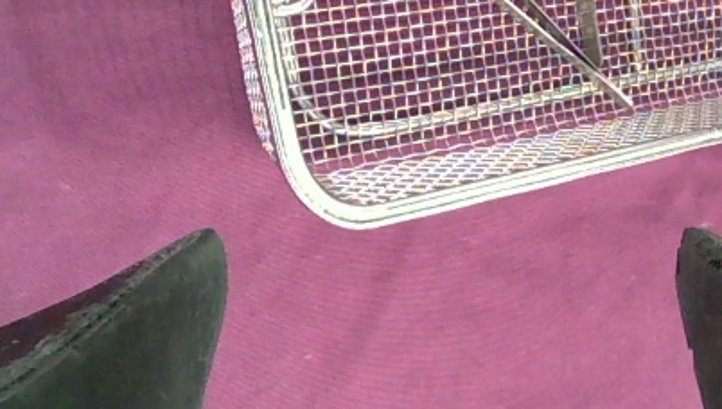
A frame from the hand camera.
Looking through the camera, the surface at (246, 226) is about twenty-nine centimetres away.
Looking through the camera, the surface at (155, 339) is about twelve centimetres away.
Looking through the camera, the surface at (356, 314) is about thirty-one centimetres away.
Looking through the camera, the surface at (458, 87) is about thirty centimetres away.
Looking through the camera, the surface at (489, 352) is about thirty-three centimetres away.
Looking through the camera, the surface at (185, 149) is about twenty-eight centimetres away.
